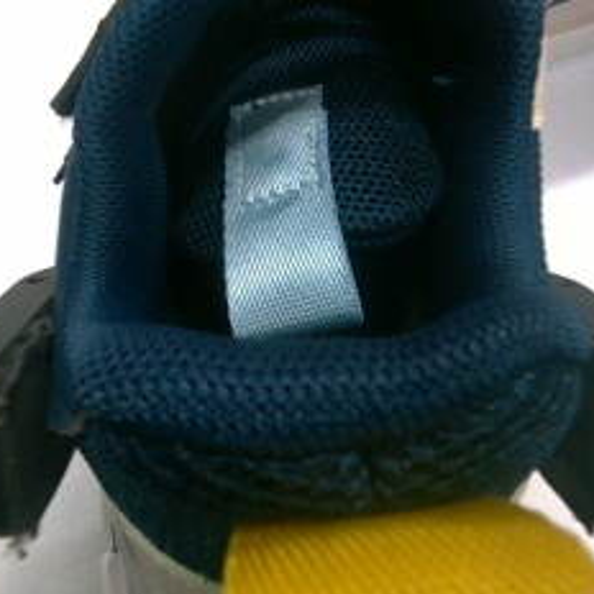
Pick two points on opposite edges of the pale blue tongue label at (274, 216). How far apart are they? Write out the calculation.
Real size ≈ 1.4 cm
Opposite edges: (225, 225), (335, 206)
Apparent size = √((335 − 225)² + (225 − 206)²) = 112 px
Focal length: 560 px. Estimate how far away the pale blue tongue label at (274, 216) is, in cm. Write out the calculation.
Distance from the camera = focal length × real size ÷ apparent size = 560 × 1.4 ÷ 112 = 7.0 cm
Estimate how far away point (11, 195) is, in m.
0.174
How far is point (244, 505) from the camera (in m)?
0.063
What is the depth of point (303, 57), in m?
0.075
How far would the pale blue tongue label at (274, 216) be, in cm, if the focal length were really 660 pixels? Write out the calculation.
Distance from the camera = focal length × real size ÷ apparent size = 660 × 1.4 ÷ 112 = 8.2 cm
